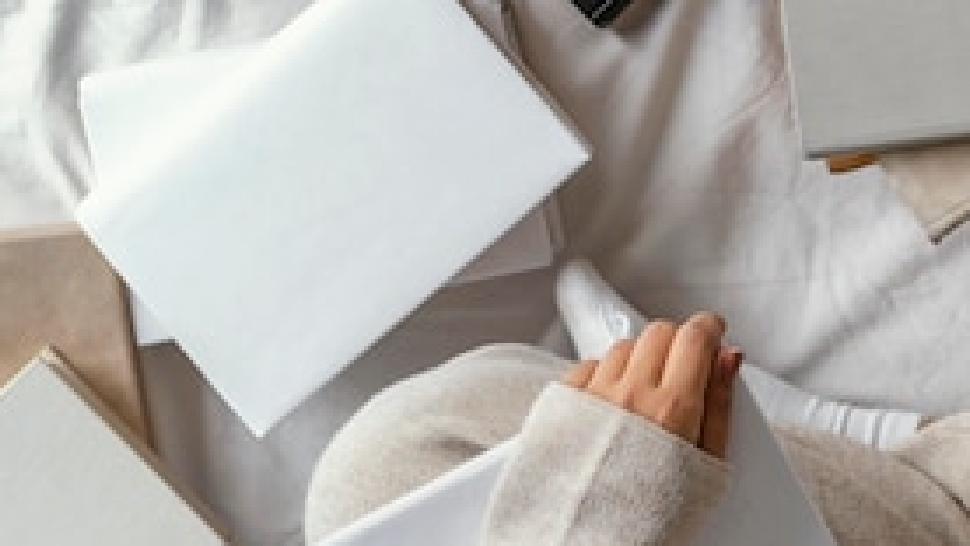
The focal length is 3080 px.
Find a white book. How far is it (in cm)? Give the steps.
Position in the image: (330, 183)
Edge pixels: (162, 323), (495, 43)
Apparent size = √((495 - 162)² + (323 - 43)²) = 435 px
Actual size ≈ 21.4 cm
Depth = focal length · actual size / apparent size = 3080 · 21.4 / 435 = 151.5 cm
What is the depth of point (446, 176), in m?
1.52
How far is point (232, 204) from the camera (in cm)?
152.1
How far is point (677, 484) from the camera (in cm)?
131.0
